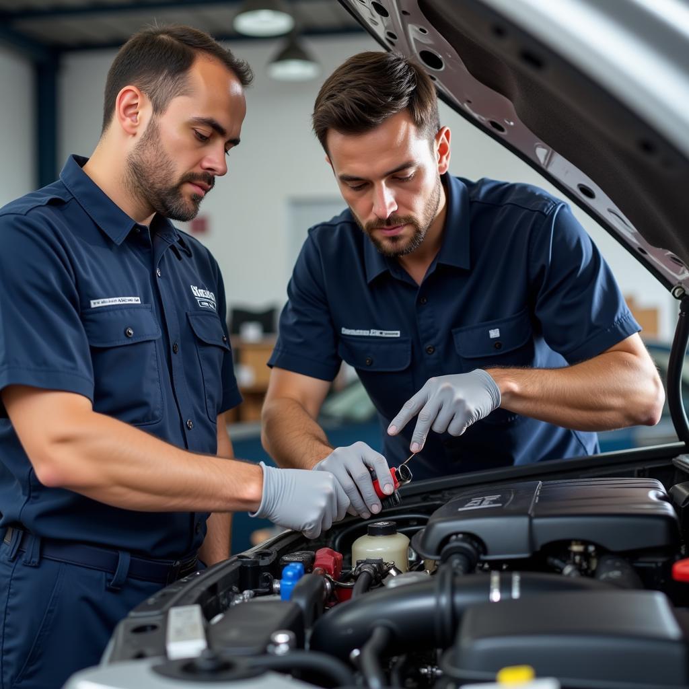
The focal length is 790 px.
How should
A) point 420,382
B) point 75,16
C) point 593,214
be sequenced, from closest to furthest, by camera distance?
point 593,214 < point 420,382 < point 75,16

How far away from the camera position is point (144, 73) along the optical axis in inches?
55.7

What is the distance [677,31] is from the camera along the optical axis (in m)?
0.67

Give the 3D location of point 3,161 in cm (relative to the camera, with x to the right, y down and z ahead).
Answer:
(-330, -177, 768)

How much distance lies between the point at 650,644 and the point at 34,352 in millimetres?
864

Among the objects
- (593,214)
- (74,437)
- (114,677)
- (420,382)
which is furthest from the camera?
(420,382)

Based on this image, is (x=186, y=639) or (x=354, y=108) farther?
(x=354, y=108)

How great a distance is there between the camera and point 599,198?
1.29 metres

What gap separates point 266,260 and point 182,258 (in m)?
6.48

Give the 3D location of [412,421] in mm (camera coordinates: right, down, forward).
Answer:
(141, 160, 1653)

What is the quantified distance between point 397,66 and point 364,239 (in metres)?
0.38

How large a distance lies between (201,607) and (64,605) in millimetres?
423

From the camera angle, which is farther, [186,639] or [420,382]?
[420,382]

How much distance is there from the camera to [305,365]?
5.85 feet

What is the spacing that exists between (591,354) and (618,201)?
44 centimetres

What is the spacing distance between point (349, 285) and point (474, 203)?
33 cm

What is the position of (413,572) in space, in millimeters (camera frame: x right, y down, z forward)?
(84, 278, 966)

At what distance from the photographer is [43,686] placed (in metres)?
1.20

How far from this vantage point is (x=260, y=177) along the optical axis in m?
7.93

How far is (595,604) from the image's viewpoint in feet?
2.22

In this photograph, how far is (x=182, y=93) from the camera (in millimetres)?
1392

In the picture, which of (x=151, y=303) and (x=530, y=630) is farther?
(x=151, y=303)

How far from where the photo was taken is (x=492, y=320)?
1.63 metres
